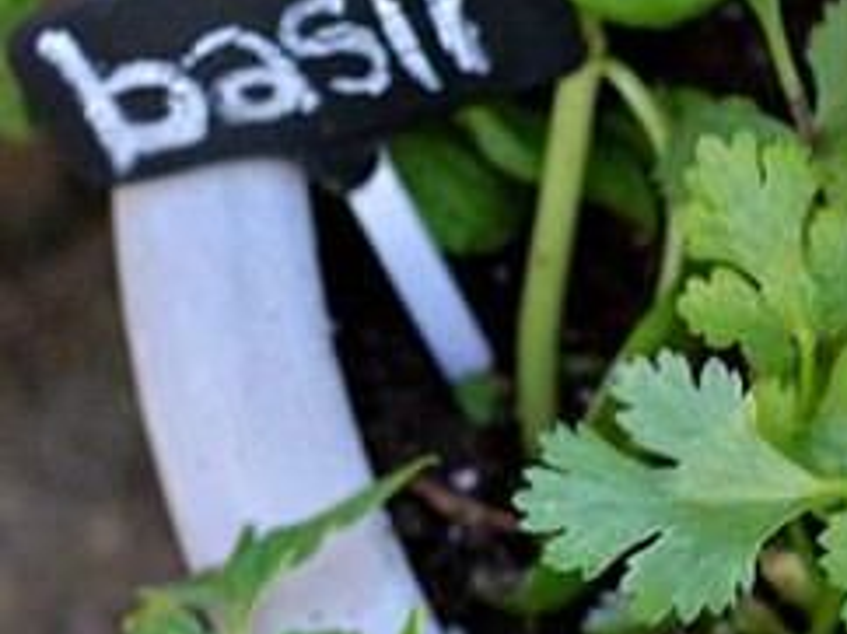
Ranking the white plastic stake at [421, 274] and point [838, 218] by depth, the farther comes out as the white plastic stake at [421, 274].
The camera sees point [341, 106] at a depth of 97cm.
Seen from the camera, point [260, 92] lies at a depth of 97cm.
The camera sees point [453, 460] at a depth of 101cm.
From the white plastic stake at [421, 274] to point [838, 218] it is 15cm.
